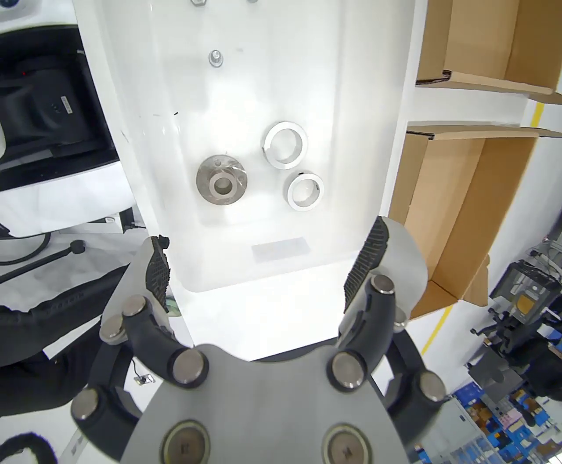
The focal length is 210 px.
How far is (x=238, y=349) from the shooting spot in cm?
40.2

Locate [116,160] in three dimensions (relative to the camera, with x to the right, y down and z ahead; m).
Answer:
(-0.387, -0.162, 0.530)

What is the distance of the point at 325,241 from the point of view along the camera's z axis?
322mm

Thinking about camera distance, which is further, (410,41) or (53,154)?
(53,154)

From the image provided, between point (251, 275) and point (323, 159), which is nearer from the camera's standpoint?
point (323, 159)

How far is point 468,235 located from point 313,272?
29.7 cm

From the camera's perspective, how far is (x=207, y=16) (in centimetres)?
17.2

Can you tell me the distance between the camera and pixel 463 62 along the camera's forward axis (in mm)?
239

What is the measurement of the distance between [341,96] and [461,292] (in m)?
0.438

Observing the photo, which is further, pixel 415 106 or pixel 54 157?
pixel 54 157

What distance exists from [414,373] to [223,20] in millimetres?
268

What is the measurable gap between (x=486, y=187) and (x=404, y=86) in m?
0.311

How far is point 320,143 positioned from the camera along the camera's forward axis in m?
0.248

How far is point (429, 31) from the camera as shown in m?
0.177

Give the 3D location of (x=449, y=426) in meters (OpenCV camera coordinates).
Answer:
(3.830, 4.264, 3.884)

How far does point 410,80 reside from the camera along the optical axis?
14.4cm

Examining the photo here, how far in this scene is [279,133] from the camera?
0.233 meters

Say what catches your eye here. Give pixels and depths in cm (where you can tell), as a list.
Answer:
- larger collar (285, 145): 24.0 cm
- small nut (215, 57): 18.7 cm
- shallow clear plastic tray (246, 101)
